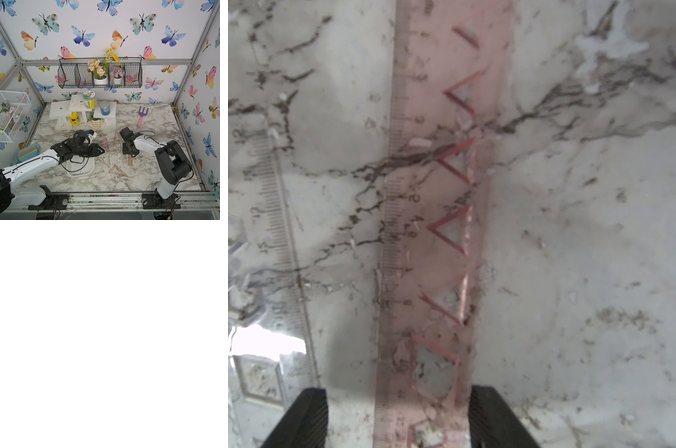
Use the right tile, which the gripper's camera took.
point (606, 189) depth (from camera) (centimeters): 10.1
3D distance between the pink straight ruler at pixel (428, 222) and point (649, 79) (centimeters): 6.8
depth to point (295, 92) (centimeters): 8.1
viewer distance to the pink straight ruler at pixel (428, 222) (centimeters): 9.4
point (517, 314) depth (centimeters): 10.4
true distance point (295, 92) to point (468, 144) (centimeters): 5.0
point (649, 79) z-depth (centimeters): 9.7
